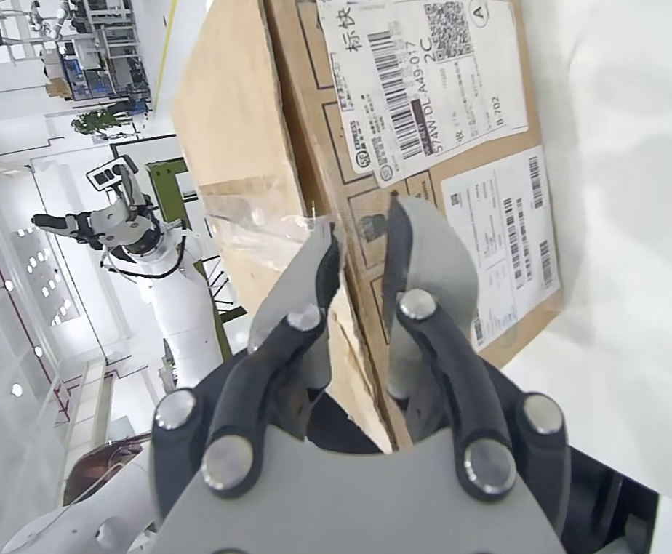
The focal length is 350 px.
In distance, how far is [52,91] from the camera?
14.006 ft

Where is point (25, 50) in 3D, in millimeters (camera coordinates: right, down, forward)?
(-4009, -2842, 4103)

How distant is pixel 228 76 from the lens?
17.2cm

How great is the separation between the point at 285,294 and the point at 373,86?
100 mm

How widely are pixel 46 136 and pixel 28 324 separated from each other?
2.912m

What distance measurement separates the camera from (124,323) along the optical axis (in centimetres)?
600.4

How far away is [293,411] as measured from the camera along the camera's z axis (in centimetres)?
8.1

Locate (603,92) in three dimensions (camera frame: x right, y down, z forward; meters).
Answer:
(0.146, -0.100, 0.159)

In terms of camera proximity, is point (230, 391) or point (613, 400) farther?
point (613, 400)

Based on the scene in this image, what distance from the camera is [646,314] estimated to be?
0.634ft

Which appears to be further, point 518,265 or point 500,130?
point 518,265

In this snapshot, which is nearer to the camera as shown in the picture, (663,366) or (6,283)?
(663,366)

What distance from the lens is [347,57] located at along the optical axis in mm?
131

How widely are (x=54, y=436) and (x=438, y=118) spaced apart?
7186 mm

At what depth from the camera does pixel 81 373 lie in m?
5.995

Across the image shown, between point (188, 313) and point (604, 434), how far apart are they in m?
0.615

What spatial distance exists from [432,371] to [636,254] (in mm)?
193

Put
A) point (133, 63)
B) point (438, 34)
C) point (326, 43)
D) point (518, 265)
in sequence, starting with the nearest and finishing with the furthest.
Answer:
point (326, 43) → point (438, 34) → point (518, 265) → point (133, 63)

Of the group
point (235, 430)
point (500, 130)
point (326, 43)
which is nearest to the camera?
point (235, 430)

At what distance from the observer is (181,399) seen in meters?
0.075

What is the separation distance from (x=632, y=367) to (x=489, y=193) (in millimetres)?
161

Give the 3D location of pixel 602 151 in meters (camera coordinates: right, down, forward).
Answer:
(0.153, -0.070, 0.174)

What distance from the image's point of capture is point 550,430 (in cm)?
6.4
